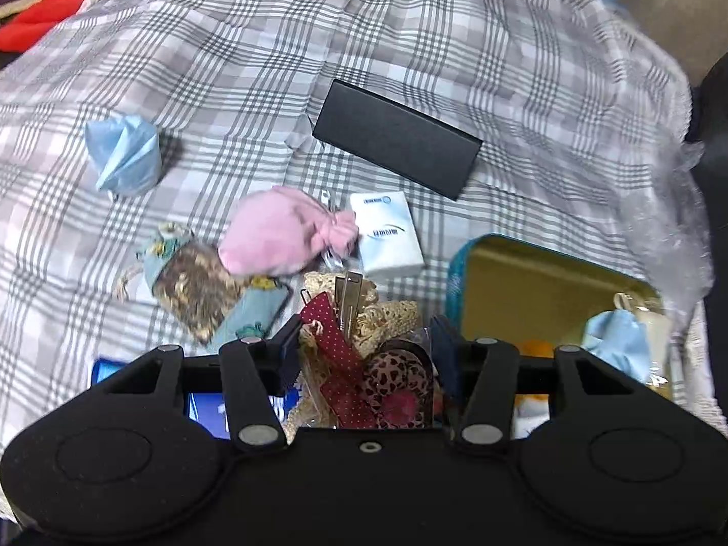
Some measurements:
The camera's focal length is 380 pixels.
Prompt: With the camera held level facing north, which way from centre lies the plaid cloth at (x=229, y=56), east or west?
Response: west

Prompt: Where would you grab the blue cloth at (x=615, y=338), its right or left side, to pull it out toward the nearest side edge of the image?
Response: right

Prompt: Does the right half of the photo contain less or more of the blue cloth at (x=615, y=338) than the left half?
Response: more

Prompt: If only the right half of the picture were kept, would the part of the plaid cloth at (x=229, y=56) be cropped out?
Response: yes

